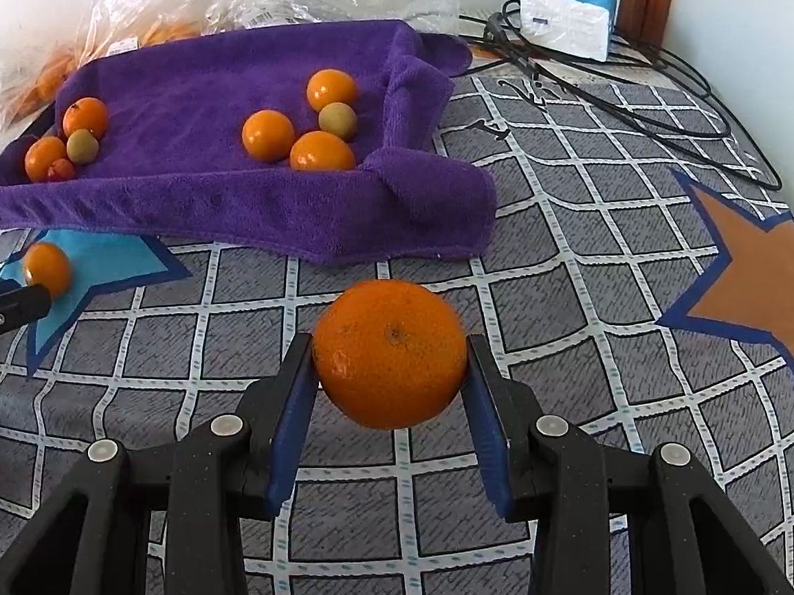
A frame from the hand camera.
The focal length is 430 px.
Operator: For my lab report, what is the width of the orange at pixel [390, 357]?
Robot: 3.9 cm
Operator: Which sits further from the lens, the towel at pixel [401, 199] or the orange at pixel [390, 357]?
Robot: the towel
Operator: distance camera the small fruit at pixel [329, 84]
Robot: 25.9 cm
